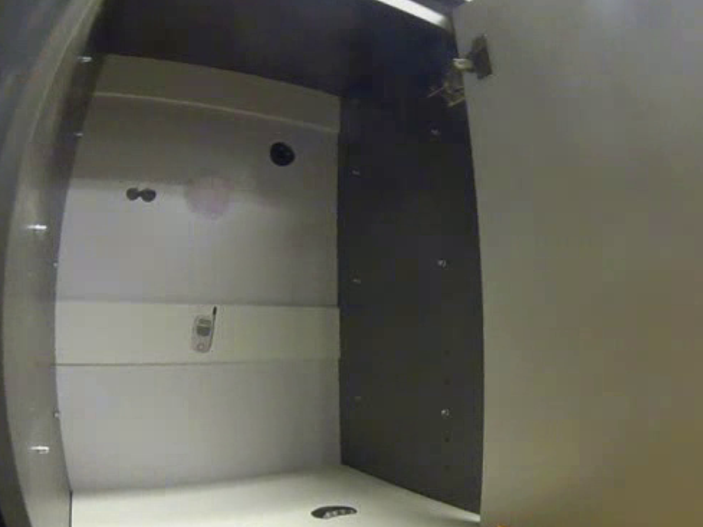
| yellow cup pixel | Not found |
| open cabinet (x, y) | x=200, y=374 |
